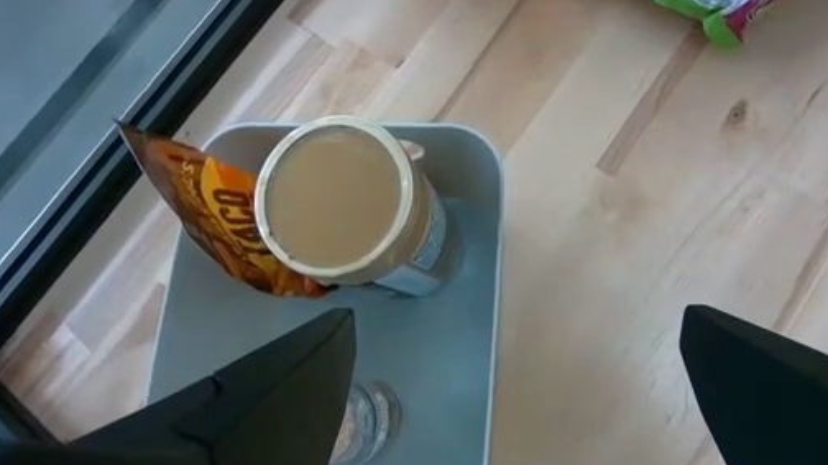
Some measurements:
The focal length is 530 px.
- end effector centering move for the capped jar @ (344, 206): left: 5.5 cm, up: 0.1 cm
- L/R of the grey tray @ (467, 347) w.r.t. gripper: left
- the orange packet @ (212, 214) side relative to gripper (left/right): left
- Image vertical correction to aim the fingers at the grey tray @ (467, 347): down
